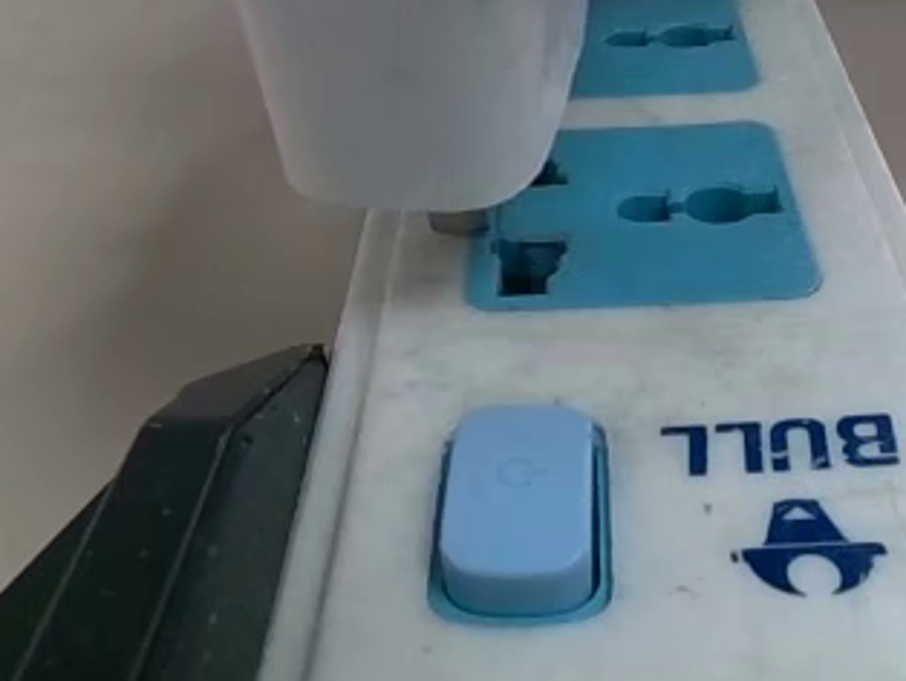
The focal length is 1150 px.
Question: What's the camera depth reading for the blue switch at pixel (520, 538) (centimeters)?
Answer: ~7.8 cm

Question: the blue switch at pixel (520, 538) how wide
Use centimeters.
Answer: ~1.1 cm

